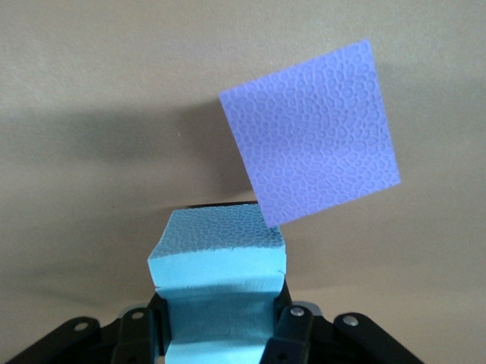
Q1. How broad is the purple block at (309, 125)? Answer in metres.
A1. 0.054

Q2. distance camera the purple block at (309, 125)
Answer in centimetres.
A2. 10.8

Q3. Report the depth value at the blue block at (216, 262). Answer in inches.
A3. 4.7

